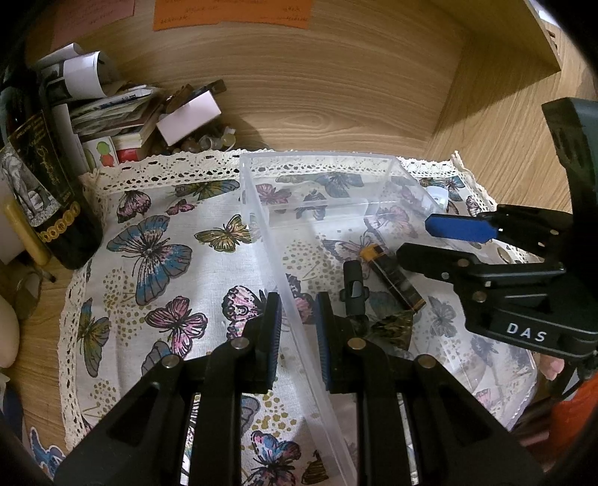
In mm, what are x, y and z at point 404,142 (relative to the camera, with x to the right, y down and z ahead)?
(221, -206, 410)

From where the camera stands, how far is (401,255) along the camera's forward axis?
0.14 m

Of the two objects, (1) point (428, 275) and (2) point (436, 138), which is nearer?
(1) point (428, 275)

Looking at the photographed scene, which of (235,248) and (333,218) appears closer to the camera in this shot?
(235,248)

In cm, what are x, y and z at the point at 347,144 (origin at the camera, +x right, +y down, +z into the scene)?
(8.8, -17.7, 38.5)

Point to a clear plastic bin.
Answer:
[336, 161]

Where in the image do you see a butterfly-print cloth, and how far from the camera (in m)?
[150, 262], 0.174 m

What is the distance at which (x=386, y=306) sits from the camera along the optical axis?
0.619 feet

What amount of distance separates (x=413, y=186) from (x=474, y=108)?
1.008ft

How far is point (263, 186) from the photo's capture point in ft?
0.66

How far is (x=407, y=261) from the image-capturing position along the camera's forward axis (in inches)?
5.34

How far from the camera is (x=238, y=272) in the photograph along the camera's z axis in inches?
7.36

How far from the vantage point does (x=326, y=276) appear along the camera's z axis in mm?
200

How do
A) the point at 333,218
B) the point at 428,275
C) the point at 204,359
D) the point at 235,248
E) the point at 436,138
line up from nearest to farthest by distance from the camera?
the point at 204,359 < the point at 428,275 < the point at 235,248 < the point at 333,218 < the point at 436,138

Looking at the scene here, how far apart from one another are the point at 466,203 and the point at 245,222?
15.09 inches

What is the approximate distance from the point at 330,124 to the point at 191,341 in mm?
361

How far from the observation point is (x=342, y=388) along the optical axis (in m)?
0.07

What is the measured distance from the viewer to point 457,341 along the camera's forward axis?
0.17 meters

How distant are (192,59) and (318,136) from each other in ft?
0.79
